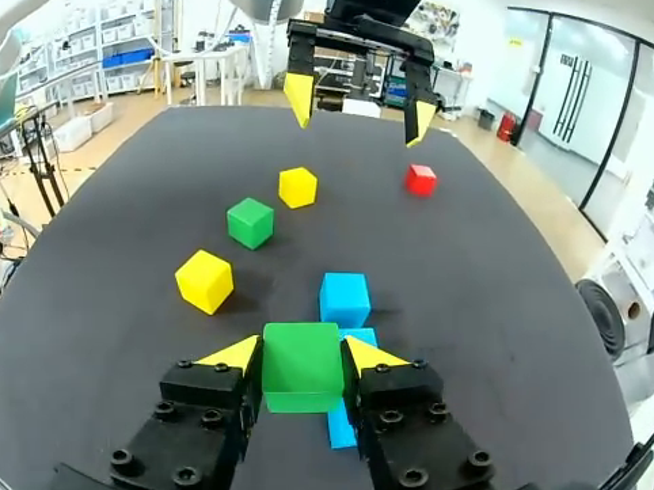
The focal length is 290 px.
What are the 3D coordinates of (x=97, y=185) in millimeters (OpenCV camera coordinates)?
(-309, -79, 289)

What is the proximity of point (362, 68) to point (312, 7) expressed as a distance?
1988 mm

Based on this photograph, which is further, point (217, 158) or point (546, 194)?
point (546, 194)

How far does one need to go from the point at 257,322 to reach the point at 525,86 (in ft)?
16.088

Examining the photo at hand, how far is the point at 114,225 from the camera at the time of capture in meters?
0.244

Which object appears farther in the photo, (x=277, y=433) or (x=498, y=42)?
(x=498, y=42)

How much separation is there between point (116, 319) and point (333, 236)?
8.33 inches

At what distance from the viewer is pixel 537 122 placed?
3.169 m

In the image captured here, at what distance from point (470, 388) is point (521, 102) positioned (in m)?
4.830

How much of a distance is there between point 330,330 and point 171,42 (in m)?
4.700

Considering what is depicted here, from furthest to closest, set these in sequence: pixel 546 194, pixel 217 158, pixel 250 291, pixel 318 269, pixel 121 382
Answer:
pixel 546 194
pixel 217 158
pixel 318 269
pixel 250 291
pixel 121 382

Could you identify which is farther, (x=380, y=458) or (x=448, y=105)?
(x=448, y=105)

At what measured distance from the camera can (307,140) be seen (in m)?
0.443

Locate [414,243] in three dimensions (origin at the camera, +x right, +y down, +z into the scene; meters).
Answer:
(0.092, -0.001, 0.293)

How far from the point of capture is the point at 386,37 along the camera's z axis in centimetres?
19.9

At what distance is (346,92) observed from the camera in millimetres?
3235

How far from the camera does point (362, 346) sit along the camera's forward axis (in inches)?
3.70

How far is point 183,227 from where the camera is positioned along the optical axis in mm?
259

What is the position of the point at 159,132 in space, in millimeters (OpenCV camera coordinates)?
(-296, -199, 418)

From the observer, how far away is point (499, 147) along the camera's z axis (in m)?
3.235

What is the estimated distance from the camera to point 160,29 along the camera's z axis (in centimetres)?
264.3

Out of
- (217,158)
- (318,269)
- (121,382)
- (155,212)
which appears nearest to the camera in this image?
(121,382)

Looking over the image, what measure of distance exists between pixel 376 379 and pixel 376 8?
0.263 m
